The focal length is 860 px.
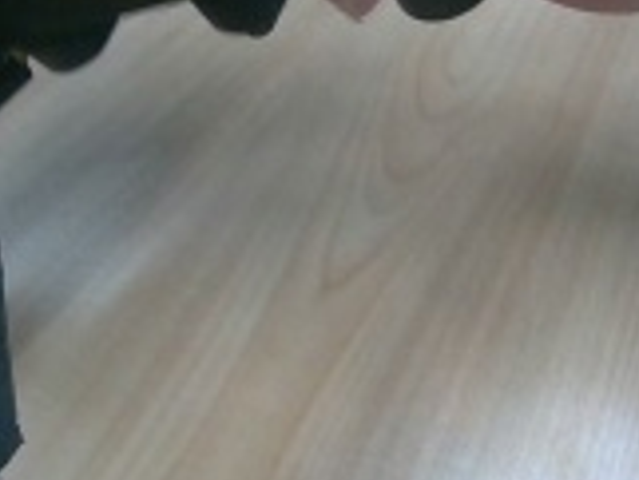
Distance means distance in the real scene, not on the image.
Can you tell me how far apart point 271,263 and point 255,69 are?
0.244 feet

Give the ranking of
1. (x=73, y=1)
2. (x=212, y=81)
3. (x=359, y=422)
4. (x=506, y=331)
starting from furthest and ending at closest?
(x=212, y=81)
(x=506, y=331)
(x=359, y=422)
(x=73, y=1)

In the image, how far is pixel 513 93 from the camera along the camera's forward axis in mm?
288

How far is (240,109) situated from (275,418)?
101 mm

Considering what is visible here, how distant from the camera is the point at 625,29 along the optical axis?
32.3 centimetres

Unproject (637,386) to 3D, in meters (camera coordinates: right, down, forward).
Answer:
(0.083, 0.039, 0.227)

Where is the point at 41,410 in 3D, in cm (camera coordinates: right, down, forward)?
(-6.2, 3.8, 19.0)

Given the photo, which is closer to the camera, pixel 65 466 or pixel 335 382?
pixel 65 466

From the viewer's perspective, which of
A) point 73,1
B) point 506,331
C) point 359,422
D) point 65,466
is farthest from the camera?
point 506,331

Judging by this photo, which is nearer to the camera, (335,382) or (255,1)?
(255,1)

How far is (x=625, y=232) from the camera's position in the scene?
261 mm

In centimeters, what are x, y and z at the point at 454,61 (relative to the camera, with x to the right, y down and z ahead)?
(4.5, -6.0, 29.3)

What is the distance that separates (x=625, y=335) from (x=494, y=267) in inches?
1.56

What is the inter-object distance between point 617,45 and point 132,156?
184mm

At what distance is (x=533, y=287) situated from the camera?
0.789 ft

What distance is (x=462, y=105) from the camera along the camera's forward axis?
280 mm

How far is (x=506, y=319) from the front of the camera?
232 mm

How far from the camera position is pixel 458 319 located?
0.23 meters

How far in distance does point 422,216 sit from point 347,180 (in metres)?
0.02

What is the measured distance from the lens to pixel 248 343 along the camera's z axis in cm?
21.1

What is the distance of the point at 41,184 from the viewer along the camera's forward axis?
22.7 centimetres

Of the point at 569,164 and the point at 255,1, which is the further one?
the point at 569,164

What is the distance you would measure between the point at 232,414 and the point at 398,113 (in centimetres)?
11.8
